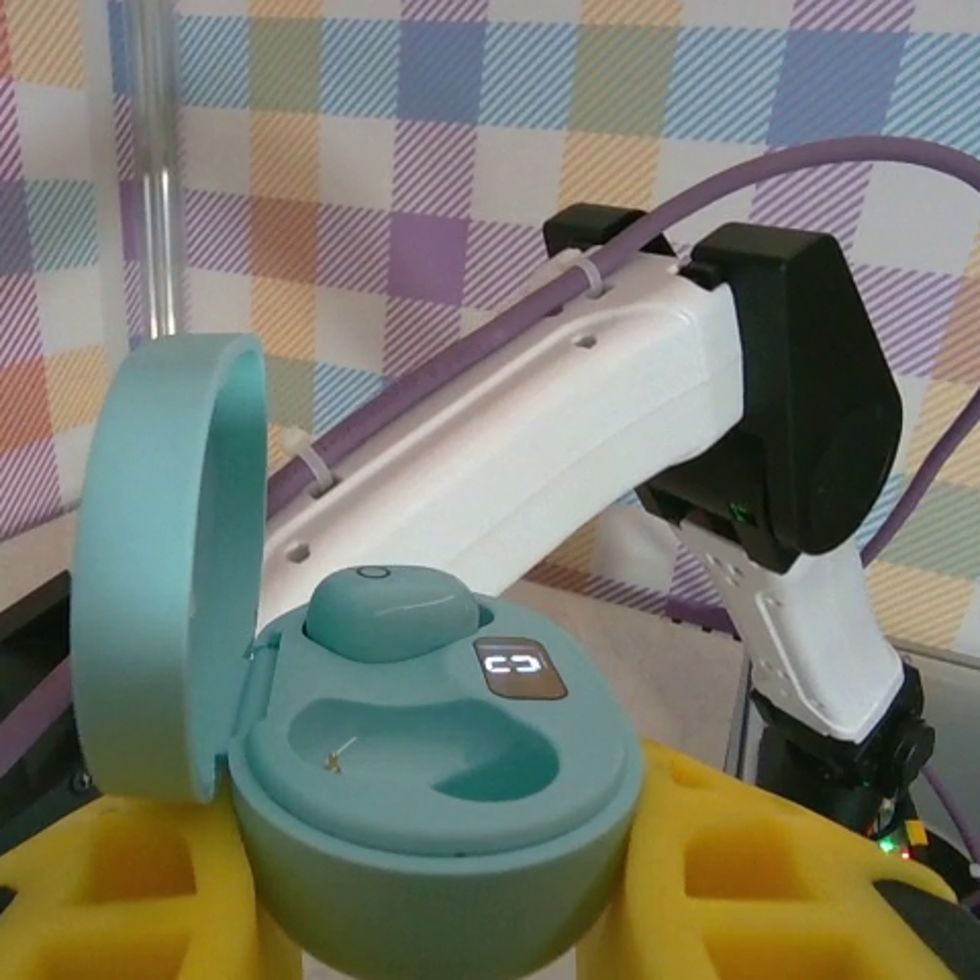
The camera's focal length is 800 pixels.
To centre the lid at x=170, y=521 in a zoomed-in view, which direction should the image itself be dragged, left or right?
Right.
If this photo were printed on thin paper and held up to a light, would the lid at x=170, y=521 look to the right or left of the earbud at x=374, y=613 when seen from the back?
Right.
Suppose one were moved onto the camera's line of sight to the other, both keeping their distances. Which of the earbud at x=374, y=613 or the lid at x=170, y=521 would be blocked?
The earbud.
